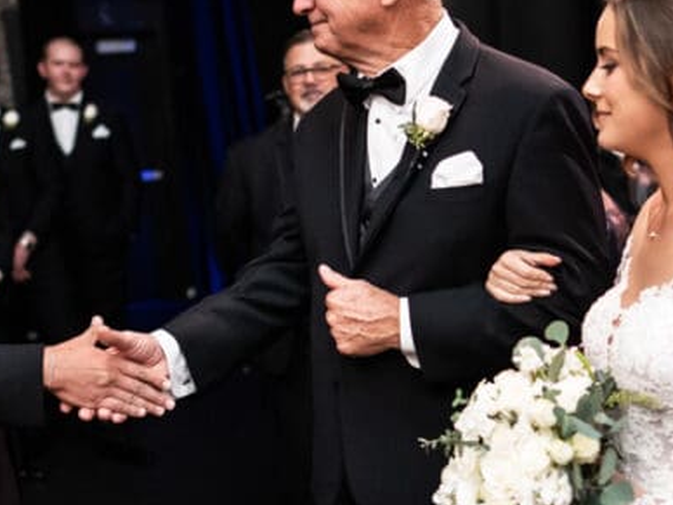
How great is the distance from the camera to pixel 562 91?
2.14 metres

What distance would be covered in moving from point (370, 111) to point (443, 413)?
21.8 inches

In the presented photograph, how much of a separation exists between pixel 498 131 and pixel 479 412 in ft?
1.75

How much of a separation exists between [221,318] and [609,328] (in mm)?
869

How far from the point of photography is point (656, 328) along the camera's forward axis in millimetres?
1841

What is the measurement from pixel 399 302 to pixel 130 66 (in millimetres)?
8566

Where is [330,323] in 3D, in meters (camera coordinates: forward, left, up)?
(2.13, 0.01, -0.12)

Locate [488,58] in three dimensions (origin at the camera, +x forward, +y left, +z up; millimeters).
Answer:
(2201, -266, 337)

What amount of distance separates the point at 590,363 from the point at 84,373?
876 mm

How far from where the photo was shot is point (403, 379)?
7.14 feet

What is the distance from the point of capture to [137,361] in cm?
229

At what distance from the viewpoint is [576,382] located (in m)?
1.77

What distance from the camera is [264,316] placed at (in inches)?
100

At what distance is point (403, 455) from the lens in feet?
7.16

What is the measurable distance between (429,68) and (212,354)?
2.34ft

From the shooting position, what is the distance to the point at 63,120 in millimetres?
6442

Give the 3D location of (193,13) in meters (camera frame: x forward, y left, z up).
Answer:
(8.87, 0.99, 1.66)

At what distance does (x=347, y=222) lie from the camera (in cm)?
223
